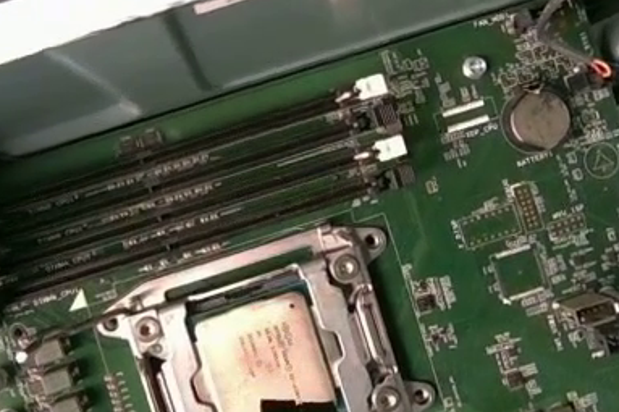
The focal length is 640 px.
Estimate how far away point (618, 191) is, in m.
0.220
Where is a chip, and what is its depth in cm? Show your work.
Position in the image: (259, 348)
Edge pixels: (205, 385), (320, 347)
Span in pixels = √((320 - 205)² + (385 - 347)²) = 121 px
Real span ≈ 4.0 cm
Distance from the camera = focal length × real span / span in pixels = 640 × 4.0 / 121 = 21.2 cm
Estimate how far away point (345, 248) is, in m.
0.215
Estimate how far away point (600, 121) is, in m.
0.221
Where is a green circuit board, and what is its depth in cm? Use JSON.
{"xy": [521, 275], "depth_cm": 22.0}
